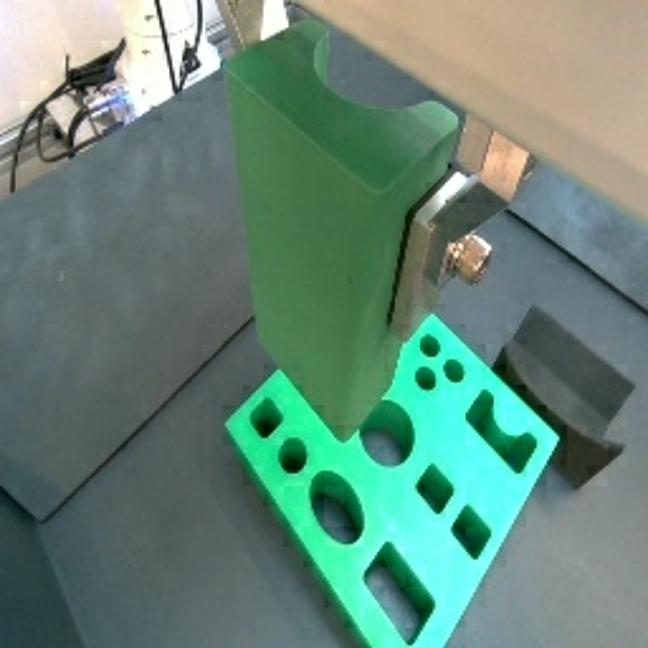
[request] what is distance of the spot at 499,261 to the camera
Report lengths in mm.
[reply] approx. 541 mm
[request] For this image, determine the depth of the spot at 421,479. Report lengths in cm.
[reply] approx. 37.9 cm
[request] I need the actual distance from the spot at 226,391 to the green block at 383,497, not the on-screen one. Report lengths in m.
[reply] approx. 0.197 m
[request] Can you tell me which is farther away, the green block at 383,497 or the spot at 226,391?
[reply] the spot at 226,391
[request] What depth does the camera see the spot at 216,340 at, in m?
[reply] approx. 0.472 m
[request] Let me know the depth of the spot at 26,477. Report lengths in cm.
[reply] approx. 39.1 cm
